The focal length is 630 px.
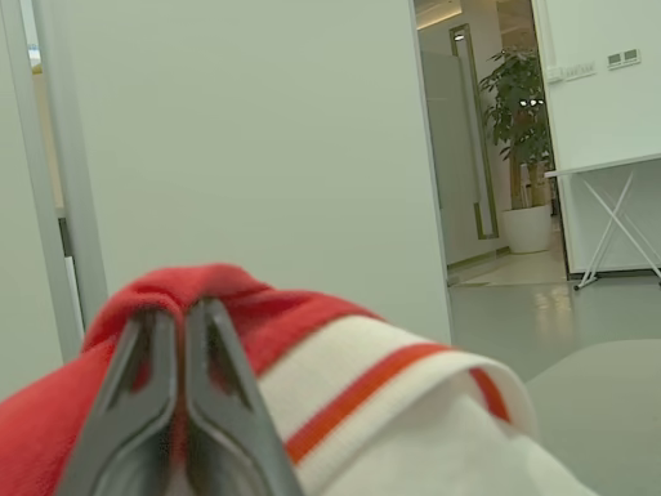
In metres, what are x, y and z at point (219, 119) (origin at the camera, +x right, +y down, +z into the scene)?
(-0.165, -0.196, 0.962)

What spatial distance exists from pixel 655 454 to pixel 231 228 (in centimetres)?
58.4

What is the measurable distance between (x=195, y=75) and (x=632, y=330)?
244.9 cm

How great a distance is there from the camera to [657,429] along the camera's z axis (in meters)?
0.84

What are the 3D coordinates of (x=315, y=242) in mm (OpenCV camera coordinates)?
(-28, -8, 1132)

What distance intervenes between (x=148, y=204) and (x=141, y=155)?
67mm

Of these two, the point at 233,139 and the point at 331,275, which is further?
the point at 331,275

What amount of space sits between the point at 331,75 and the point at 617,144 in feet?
9.34

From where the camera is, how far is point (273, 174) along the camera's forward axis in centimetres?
105.3

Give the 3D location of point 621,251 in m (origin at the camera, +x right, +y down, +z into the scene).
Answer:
(1.499, 0.030, 3.828)

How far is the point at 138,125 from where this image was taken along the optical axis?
0.83 m

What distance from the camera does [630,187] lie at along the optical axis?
3.73 meters

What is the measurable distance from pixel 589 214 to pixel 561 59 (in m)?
0.84

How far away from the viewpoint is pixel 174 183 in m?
0.88

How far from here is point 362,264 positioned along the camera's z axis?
1240mm

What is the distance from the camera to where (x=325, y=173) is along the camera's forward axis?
45.91 inches

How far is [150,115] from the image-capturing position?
851 mm

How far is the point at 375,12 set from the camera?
134.7 centimetres

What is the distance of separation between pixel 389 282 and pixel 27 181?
0.78 m
